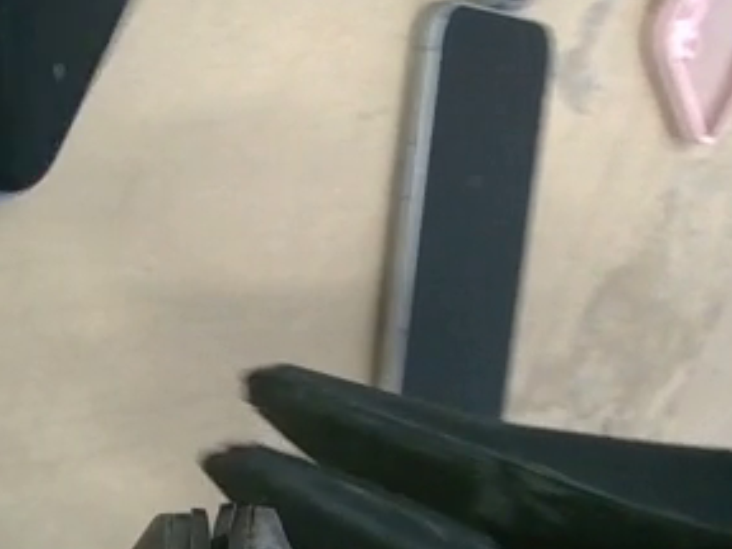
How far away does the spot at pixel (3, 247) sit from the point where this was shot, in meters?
Around 0.233 meters.
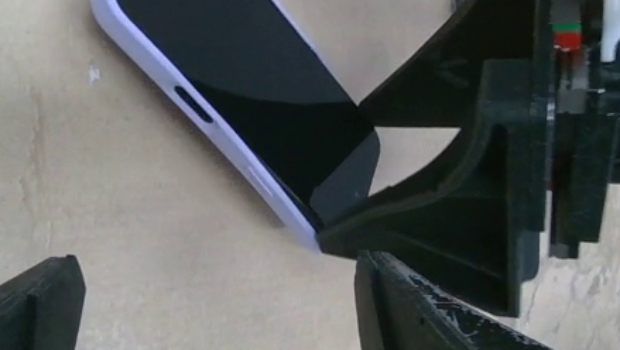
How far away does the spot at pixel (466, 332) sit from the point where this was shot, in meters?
Around 0.096 meters.
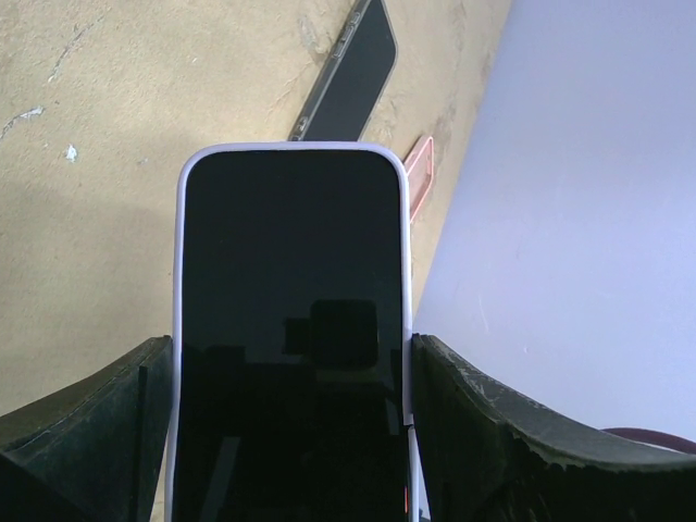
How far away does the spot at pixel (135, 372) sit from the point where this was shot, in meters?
Around 0.103 meters.
